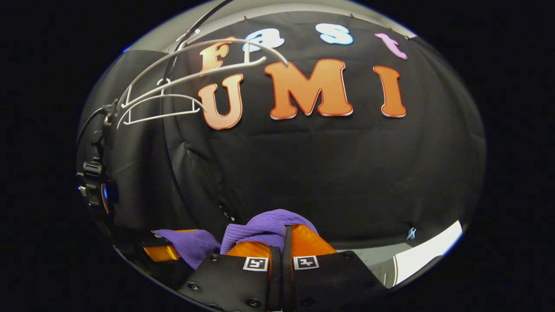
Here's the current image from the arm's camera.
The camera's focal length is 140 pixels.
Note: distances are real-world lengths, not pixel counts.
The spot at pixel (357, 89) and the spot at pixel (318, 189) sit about 23.9 inches from each other.
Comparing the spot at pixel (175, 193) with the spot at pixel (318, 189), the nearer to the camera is the spot at pixel (318, 189).
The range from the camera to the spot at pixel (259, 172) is 28.5 inches.
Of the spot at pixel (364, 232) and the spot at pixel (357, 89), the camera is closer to the spot at pixel (357, 89).
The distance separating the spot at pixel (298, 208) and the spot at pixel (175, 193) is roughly 34.9 inches.
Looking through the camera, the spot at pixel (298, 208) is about 28.9 inches away.
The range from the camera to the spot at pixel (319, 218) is 28.6 inches.
